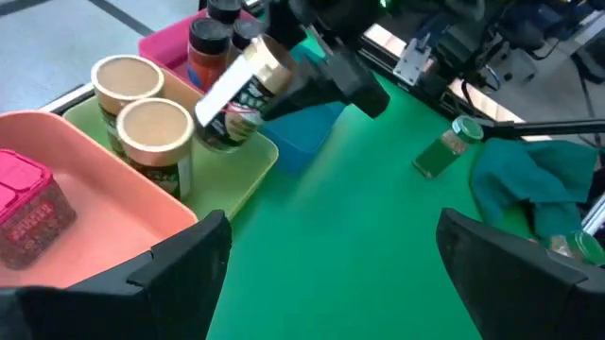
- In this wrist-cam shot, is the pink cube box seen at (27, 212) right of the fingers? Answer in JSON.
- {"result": false}
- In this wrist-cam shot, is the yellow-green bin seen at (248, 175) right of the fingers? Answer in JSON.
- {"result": false}
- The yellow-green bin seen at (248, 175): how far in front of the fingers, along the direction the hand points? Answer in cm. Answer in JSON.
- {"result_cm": 27}
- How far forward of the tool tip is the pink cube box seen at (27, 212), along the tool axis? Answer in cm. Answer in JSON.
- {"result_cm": 11}
